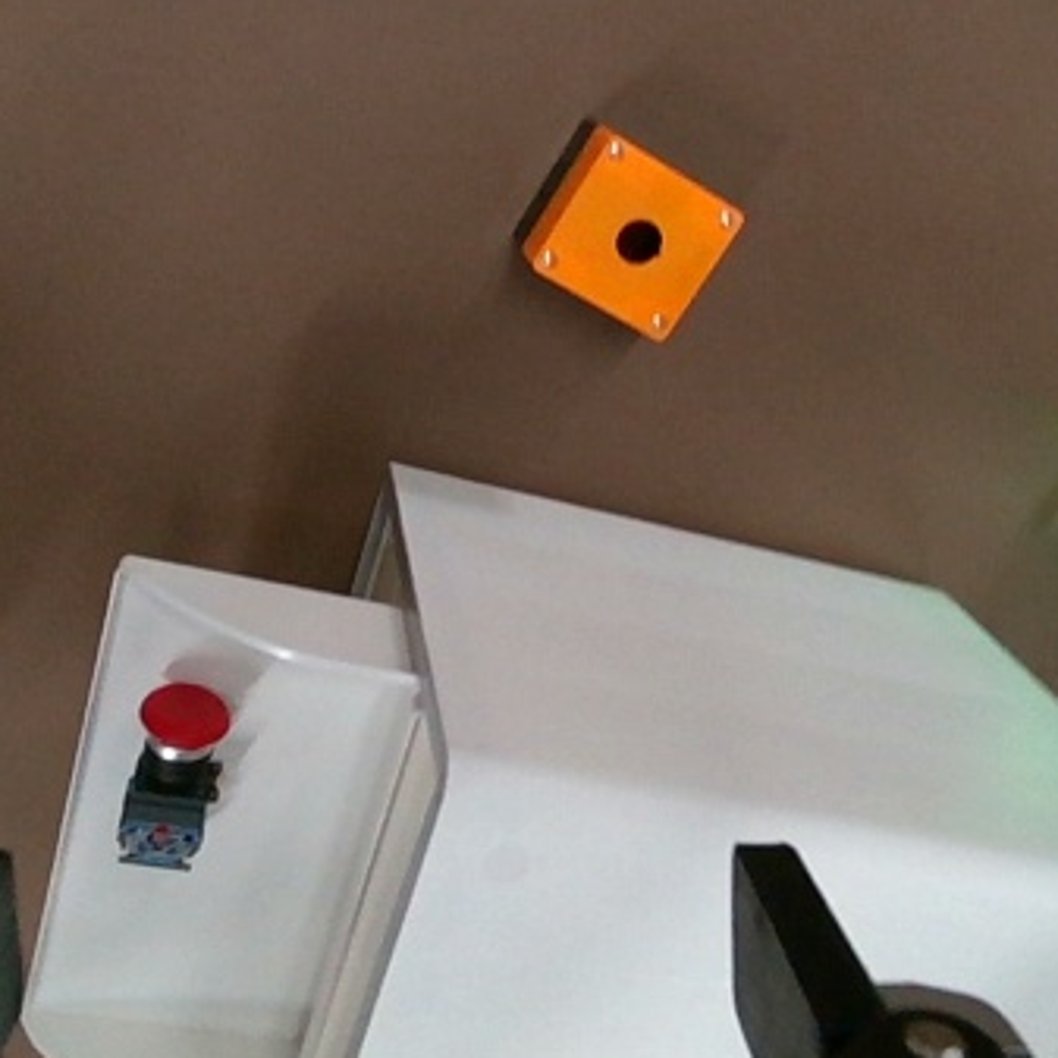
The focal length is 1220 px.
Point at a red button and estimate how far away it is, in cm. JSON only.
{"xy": [186, 717], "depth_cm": 51.5}
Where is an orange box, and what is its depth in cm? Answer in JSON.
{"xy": [626, 233], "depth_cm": 58.5}
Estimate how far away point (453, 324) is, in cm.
65.3
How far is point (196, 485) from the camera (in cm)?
67.5
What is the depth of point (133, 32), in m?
0.58
